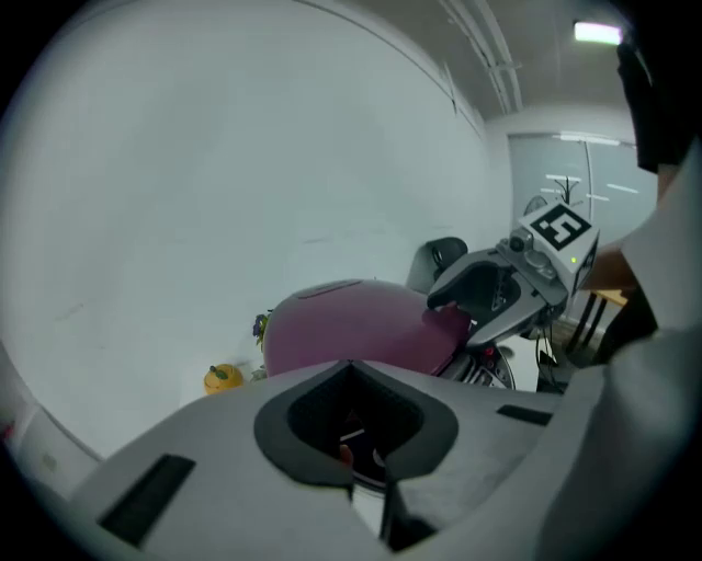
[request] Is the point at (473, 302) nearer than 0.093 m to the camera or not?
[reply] no
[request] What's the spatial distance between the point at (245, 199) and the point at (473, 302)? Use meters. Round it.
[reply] 0.50 m
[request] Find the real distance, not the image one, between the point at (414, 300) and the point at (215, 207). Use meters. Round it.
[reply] 0.44 m
